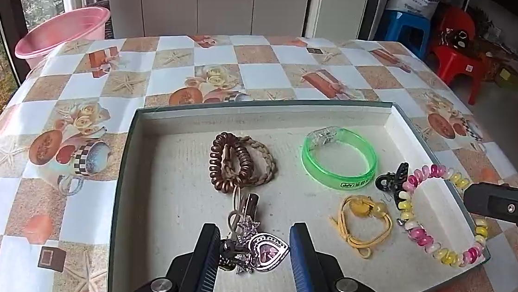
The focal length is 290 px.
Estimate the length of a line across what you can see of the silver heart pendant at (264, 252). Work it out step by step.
Actual span ≈ 2.1 cm
Edges: (254, 268), (275, 236)
Apparent span = sqrt((275 - 254)^2 + (268 - 236)^2) = 38 px
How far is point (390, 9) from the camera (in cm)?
133.6
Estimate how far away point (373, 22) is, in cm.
133.2
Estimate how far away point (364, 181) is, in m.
0.248
